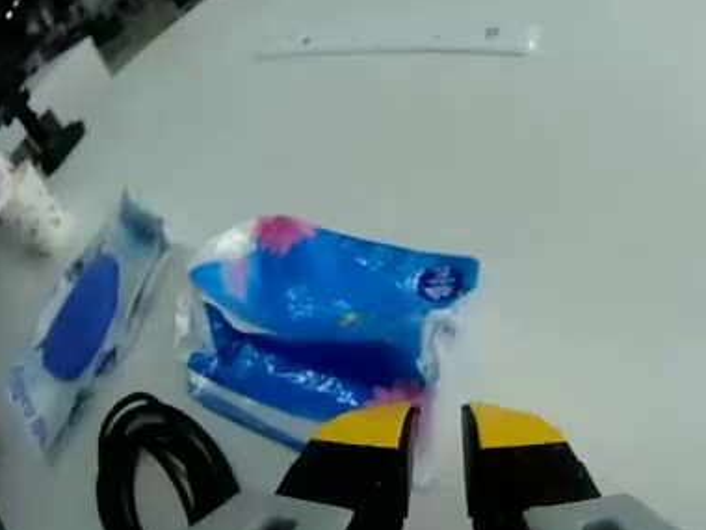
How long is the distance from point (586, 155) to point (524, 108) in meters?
0.06

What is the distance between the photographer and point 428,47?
306 mm

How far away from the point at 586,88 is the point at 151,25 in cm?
483.1

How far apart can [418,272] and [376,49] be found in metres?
0.25

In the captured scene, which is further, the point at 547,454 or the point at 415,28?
the point at 415,28

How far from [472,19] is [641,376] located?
348mm

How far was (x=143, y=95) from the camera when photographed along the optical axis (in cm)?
46.7

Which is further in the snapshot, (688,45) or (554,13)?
(554,13)

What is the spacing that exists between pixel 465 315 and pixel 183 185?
0.25 meters

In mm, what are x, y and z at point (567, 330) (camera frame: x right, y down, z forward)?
(92, 31, 153)

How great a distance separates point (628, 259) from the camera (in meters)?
0.16

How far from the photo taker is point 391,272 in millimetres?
193

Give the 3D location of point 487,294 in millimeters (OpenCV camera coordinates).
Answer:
(62, 15, 175)

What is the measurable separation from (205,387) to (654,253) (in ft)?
0.78

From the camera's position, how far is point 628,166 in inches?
7.17

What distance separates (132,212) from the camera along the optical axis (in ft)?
0.85

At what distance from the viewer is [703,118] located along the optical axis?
17.8 cm

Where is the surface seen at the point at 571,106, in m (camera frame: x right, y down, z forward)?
(0.145, -0.105, 0.219)

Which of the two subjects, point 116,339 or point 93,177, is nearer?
point 116,339

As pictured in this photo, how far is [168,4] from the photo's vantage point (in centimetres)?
337.6

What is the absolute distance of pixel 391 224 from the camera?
8.45 inches

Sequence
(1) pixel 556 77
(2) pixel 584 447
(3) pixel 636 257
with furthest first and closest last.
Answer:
(1) pixel 556 77, (3) pixel 636 257, (2) pixel 584 447

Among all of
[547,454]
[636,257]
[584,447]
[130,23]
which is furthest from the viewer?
[130,23]
